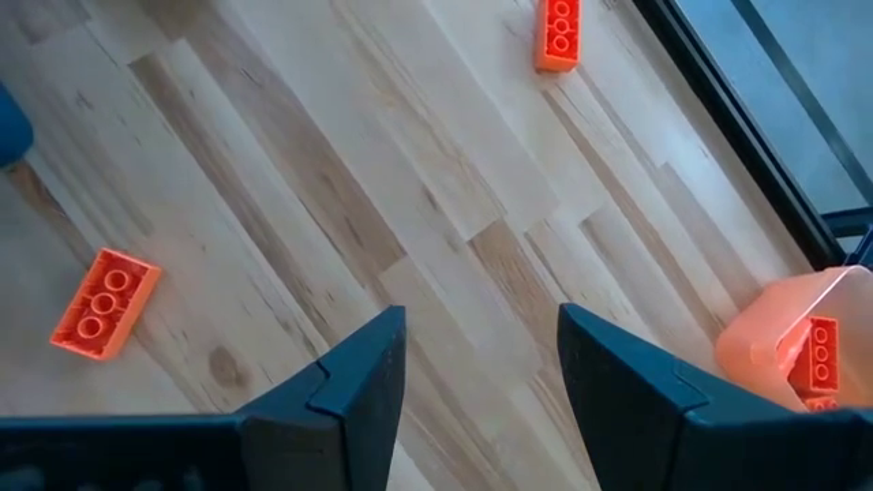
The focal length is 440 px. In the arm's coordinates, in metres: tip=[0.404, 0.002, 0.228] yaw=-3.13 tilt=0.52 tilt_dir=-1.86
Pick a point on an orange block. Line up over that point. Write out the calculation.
Orange block: at (92, 332)
Spot straight below the gripper: (408, 312)
Offset right in the picture: about -0.204 m
Offset up in the picture: about -0.014 m
Picture right, in the arm's axes = (cos(yaw), sin(yaw)) = (cos(-3.13), sin(-3.13)) = (-1.000, -0.012)
Picture up, in the arm's axes = (-sin(yaw), cos(yaw)) = (0.012, -1.000)
Move = offset right * picture right + offset up * picture up = -0.204 * (-1.000, -0.012) + (-0.014) * (0.012, -1.000) = (0.204, 0.016) m
New position = tip + move = (0.404, 0.002) + (0.204, 0.016) = (0.608, 0.018) m
Distance to move = sqrt(0.204^2 + 0.016^2) = 0.205 m
Lined up to begin with (within 0.02 m)? 0.205 >= 0.02, so no
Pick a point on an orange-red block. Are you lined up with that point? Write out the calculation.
Orange-red block: at (813, 377)
Spot straight below the gripper: (408, 312)
Offset right in the picture: about 0.366 m
Offset up in the picture: about -0.057 m
Picture right, in the arm's axes = (cos(yaw), sin(yaw)) = (cos(-3.13), sin(-3.13)) = (-1.000, -0.012)
Picture up, in the arm's axes = (-sin(yaw), cos(yaw)) = (0.012, -1.000)
Move = offset right * picture right + offset up * picture up = 0.366 * (-1.000, -0.012) + (-0.057) * (0.012, -1.000) = (-0.367, 0.053) m
New position = tip + move = (0.404, 0.002) + (-0.367, 0.053) = (0.037, 0.055) m
Distance to move = sqrt((-0.367)^2 + 0.053^2) = 0.371 m
Lined up (within 0.02 m)? 0.371 >= 0.02, so no
